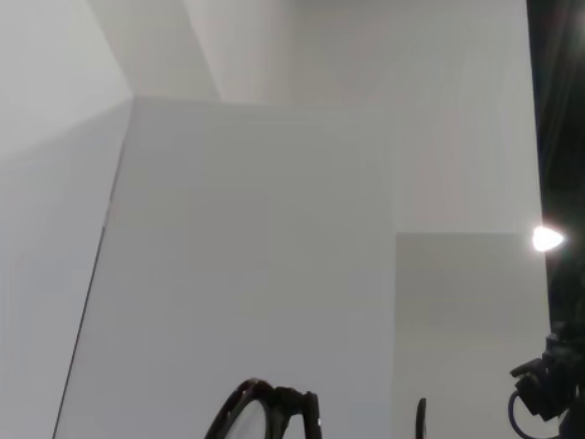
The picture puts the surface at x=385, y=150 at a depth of 1.11 m.
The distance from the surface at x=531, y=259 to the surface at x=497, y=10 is 0.97 m.
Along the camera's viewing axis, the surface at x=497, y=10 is 2.69 m out.
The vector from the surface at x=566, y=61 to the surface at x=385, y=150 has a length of 3.21 m.
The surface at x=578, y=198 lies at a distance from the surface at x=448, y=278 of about 3.03 m.
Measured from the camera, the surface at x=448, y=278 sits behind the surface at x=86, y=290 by 1.17 m.
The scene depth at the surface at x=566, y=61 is 3.99 m.
